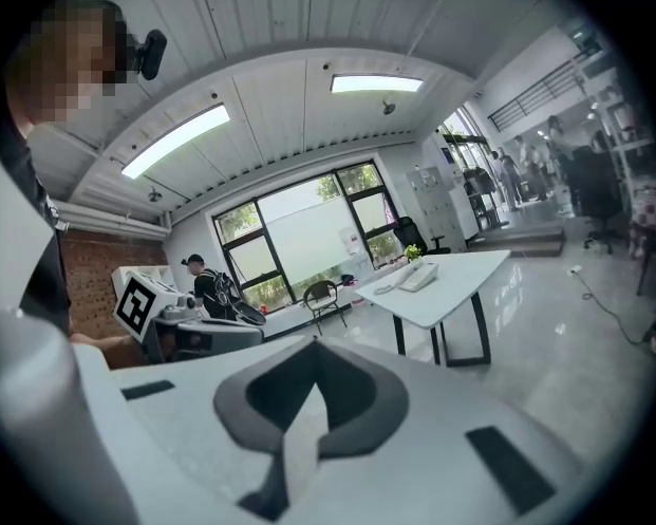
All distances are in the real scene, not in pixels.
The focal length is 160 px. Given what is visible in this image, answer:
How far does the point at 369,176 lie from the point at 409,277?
10.173 feet

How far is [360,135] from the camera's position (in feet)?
8.557

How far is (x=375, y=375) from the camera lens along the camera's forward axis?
0.232ft

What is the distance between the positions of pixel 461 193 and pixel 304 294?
12.089 feet

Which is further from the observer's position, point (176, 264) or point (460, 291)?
point (176, 264)

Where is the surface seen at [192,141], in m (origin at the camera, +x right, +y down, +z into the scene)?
(-1.553, -1.414, 1.208)

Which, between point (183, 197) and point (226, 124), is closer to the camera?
point (226, 124)

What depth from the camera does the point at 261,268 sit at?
2.907 m

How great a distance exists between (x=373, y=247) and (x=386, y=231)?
1.488 ft

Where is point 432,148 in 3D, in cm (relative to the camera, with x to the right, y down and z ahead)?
(263.8, -282.0, 308.4)

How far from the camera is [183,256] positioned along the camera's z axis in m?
2.336

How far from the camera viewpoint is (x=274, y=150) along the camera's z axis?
216.4 cm

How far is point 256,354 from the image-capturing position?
0.251ft

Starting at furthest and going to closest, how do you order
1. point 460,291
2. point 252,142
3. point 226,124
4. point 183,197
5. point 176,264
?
point 176,264 → point 183,197 → point 252,142 → point 226,124 → point 460,291

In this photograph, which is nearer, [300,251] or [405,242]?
[405,242]

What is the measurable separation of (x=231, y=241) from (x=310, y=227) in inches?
60.89

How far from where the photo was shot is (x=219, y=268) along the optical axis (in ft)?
8.057

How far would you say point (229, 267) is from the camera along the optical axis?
2758 millimetres

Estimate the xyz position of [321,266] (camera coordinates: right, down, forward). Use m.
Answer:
(-0.122, 0.082, 3.056)

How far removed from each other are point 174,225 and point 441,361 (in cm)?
430.4

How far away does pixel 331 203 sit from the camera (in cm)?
305.9

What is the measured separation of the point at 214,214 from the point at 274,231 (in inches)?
50.13

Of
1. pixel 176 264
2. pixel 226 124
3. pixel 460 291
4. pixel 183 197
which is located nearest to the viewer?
pixel 460 291
